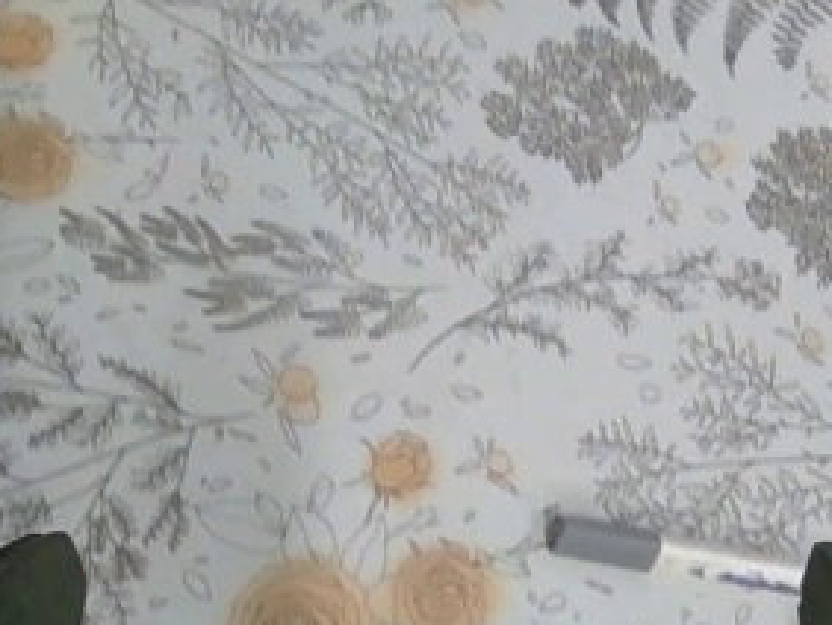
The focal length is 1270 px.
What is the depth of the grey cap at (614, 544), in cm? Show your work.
Actual size ≈ 3.4 cm
Edges: (546, 531), (659, 554)
Size in the image = √((659 - 546)² + (554 - 531)²) = 115 px
Distance = focal length · actual size / size in the image = 1270 · 3.4 / 115 = 37.5 cm
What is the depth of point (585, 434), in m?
0.39
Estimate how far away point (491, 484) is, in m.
0.38
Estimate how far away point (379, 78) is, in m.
0.41
